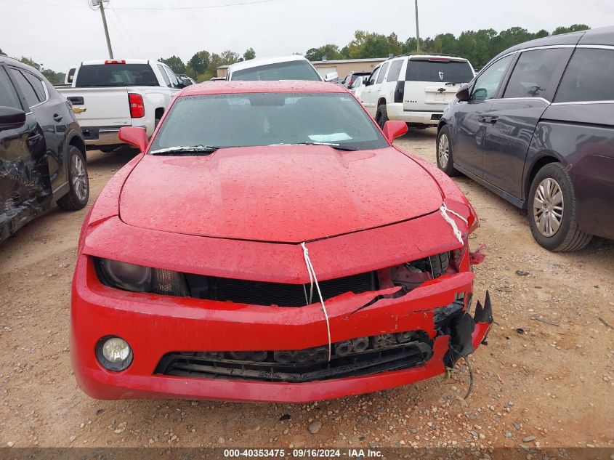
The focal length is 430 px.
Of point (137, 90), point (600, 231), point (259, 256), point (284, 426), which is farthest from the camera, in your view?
point (137, 90)

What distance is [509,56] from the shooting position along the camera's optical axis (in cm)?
465

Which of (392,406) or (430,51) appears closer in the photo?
(392,406)

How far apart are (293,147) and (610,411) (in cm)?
216

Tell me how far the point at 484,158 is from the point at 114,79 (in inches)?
278

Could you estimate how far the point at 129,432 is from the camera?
1964 millimetres

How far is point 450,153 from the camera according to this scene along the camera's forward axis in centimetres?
581

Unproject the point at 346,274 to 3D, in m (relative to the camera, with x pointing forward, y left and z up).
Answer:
(1.64, -0.15, -0.17)

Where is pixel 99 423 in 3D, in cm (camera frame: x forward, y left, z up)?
(203, 97, -90)

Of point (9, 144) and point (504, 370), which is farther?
point (9, 144)

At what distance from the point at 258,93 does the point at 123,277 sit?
1.98 metres

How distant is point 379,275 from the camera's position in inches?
73.4

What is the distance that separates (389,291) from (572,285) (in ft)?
7.21

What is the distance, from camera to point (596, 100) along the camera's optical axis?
10.4ft

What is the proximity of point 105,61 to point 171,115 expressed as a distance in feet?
20.8

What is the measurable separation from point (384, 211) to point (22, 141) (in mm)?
3428

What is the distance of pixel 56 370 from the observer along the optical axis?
2.39 meters

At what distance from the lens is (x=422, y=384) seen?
2.22 meters

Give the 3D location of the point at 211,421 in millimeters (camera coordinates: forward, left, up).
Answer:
(2012, 444, -889)

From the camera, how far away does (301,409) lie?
208cm

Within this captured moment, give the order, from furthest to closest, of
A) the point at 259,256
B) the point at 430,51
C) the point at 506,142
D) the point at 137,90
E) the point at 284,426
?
the point at 430,51 → the point at 137,90 → the point at 506,142 → the point at 284,426 → the point at 259,256

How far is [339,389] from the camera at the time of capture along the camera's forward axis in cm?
171

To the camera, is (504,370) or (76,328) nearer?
(76,328)
